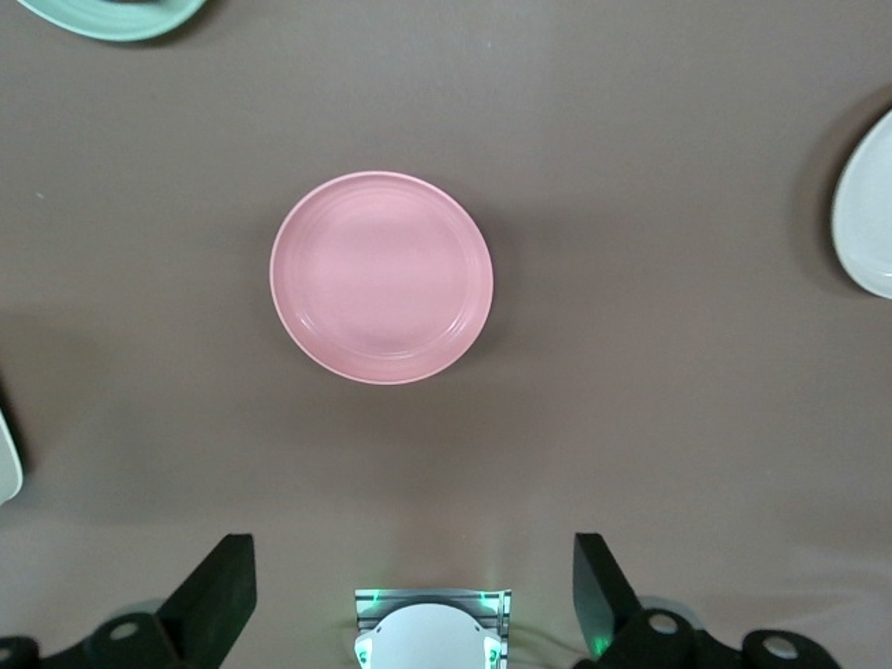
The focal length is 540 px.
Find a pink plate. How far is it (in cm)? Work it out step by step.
Position in the image: (382, 268)
Edges: (271, 278), (491, 278)
Span in the image = 491 - 271 = 220 px
Actual span ≈ 19.6 cm
Distance from the camera = focal length · actual span / span in the image = 540 · 19.6 / 220 = 48.1 cm
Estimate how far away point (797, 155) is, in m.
0.468
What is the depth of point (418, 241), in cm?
49.0
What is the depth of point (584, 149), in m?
0.463
